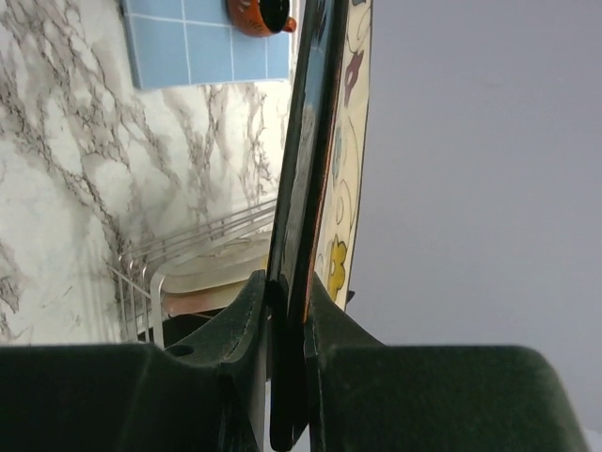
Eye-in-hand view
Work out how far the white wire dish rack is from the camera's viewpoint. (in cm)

47.0

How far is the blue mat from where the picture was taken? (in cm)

42.6

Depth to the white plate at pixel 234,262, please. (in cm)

38.3

